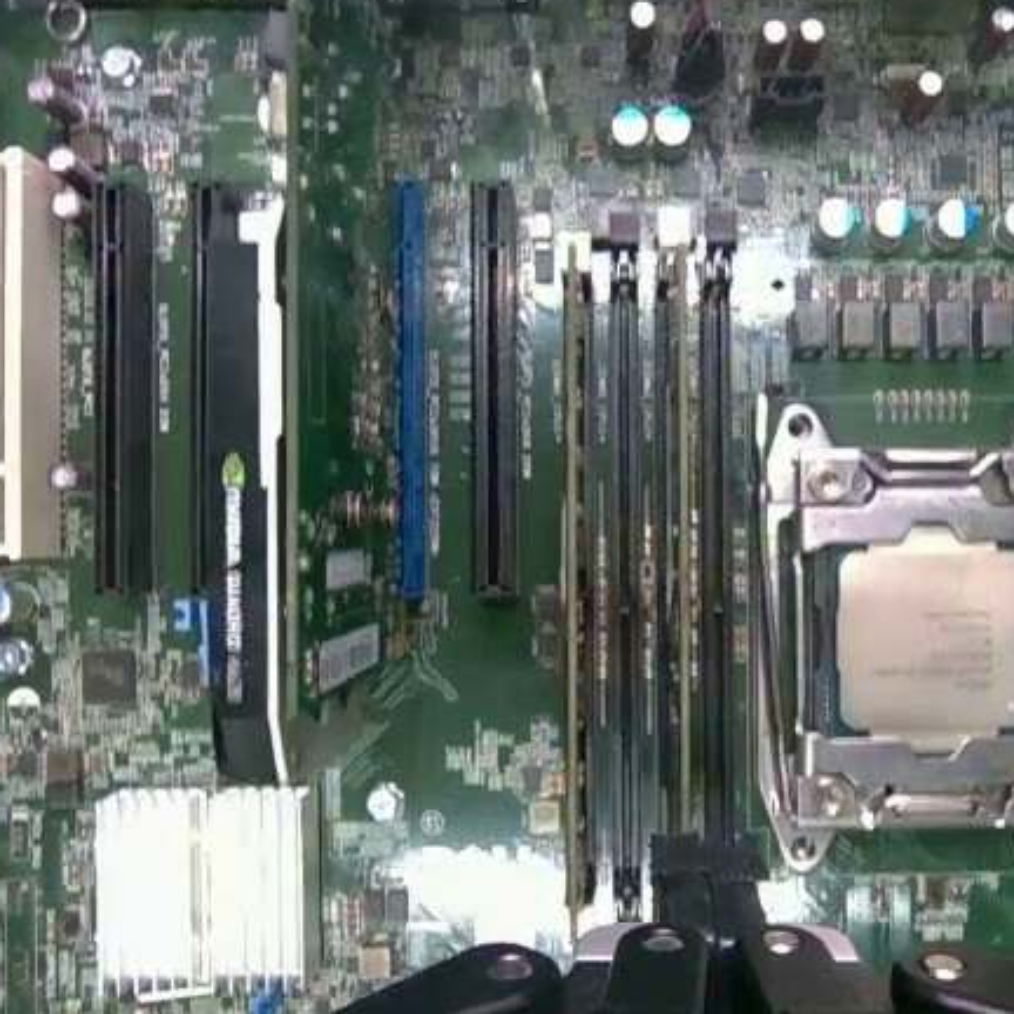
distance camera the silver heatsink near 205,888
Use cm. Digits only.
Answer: 19.6
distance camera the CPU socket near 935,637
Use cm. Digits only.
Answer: 20.2
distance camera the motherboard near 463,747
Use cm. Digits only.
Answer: 20.7
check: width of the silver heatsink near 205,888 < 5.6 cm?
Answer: Yes.
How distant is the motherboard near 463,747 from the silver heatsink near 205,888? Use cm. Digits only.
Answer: 6.1
